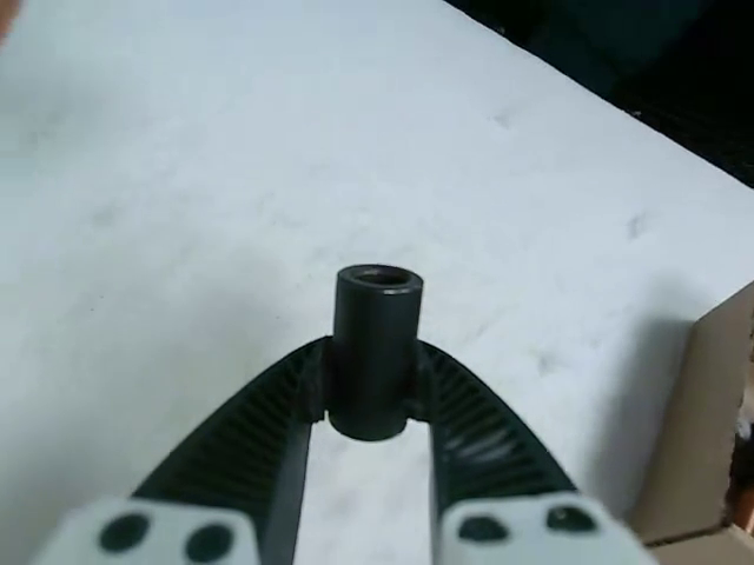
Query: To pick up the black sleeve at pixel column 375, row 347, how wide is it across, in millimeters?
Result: Close to 20 mm.
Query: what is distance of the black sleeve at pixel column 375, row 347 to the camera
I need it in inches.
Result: Depth: 4.7 in.
